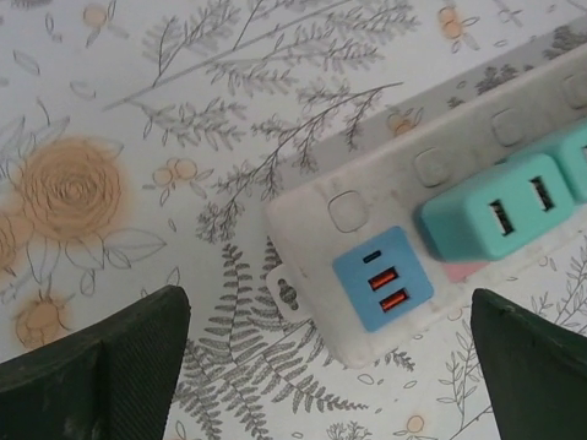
What is the distance between the camera and point (49,96)? Answer in cm. Answer in JSON.
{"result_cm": 21.3}

Along the viewing direction, how far away is point (170,390)? Answer in cm. Answer in JSON.
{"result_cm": 13.3}

How far off is point (414,316) from whoever took this picture? Answer in cm. Answer in JSON.
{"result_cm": 19.5}

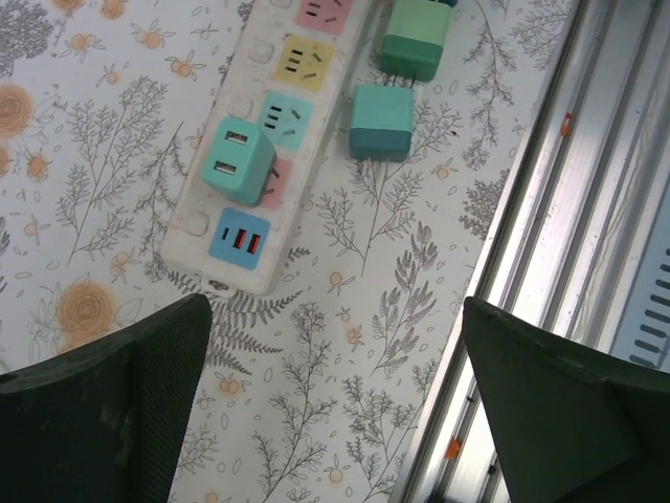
What is the distance between the camera and point (628,253)? Answer in cm. Answer in JSON.
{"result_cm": 28.0}

Along the viewing direction, how far away is point (606,243)? Answer in cm. Answer in JSON.
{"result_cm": 28.2}

How far off is point (521,275) from whoever took this picture? Answer in cm. Answer in JSON.
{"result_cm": 28.5}

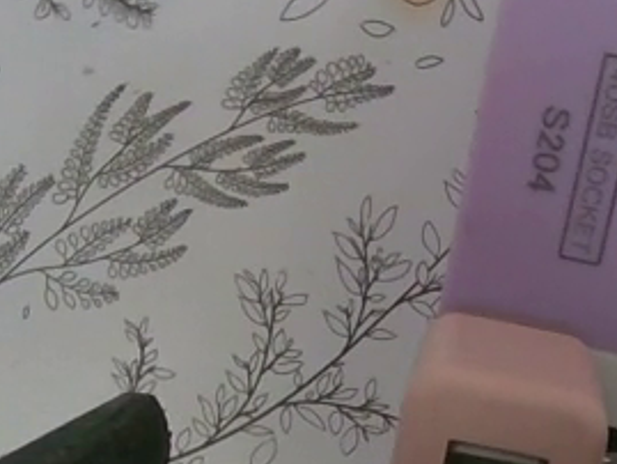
What is the distance between the camera and point (60,311)? Answer in cm. Answer in JSON.
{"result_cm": 20.2}

Along the viewing direction, how far away is point (225,63)? Answer in cm. Answer in JSON.
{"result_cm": 18.8}

How far off is point (290,451) from whoever took this picture? Answer in cm. Answer in JSON.
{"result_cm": 19.3}

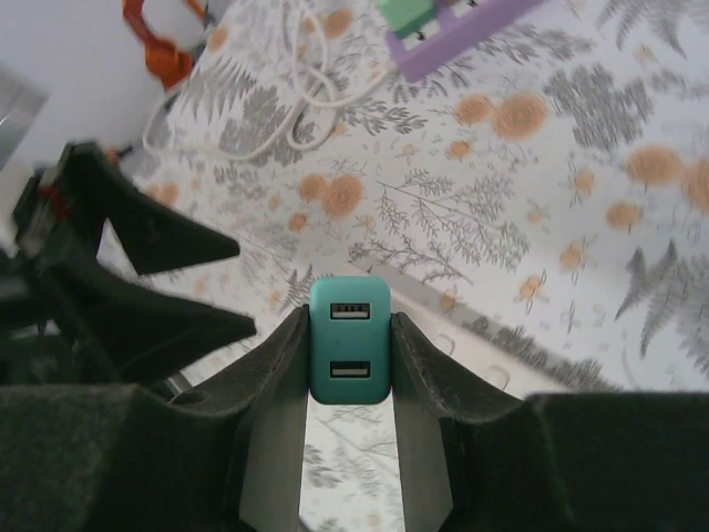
What is the distance between the camera and point (197,381)? Answer in cm. Answer in JSON.
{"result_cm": 46.2}

Along the viewing direction, how far away is point (232,330)? Answer in cm. Answer in JSON.
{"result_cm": 26.3}

How far off is point (124,327) from whoever took this picture? Answer in cm. Answer in JSON.
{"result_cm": 22.6}

